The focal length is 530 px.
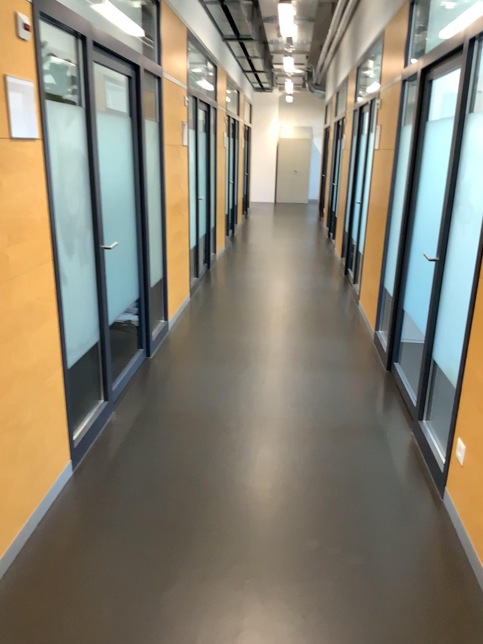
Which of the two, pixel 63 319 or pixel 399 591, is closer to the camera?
pixel 399 591

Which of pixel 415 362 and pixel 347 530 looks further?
pixel 415 362

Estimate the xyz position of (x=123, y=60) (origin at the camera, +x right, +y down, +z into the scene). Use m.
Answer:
(-0.73, -1.58, 3.31)

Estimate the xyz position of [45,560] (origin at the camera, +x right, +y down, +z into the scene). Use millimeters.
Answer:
(-759, 957, 2078)

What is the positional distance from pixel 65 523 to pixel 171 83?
3.69m

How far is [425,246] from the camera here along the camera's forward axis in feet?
10.0

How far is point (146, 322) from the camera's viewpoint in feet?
13.3

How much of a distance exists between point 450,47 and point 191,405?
243 cm

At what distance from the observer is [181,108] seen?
4930mm

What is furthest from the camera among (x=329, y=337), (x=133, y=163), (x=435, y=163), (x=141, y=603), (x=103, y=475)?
(x=329, y=337)

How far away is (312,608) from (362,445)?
3.89 feet

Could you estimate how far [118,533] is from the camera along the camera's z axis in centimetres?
223

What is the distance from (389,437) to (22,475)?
1.95 meters

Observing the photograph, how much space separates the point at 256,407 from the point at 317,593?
147 centimetres

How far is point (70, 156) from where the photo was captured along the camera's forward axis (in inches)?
99.9

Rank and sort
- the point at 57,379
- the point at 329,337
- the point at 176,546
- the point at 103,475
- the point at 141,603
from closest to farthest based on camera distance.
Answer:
1. the point at 141,603
2. the point at 176,546
3. the point at 57,379
4. the point at 103,475
5. the point at 329,337

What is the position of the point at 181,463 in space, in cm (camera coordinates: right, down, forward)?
(-31, 76, 275)

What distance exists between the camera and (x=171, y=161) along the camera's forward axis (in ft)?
15.4

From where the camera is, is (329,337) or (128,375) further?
(329,337)

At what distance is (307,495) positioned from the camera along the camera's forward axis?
2.52 m

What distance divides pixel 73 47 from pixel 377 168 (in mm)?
2699

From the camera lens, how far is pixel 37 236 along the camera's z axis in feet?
7.07

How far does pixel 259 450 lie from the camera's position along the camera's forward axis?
289cm
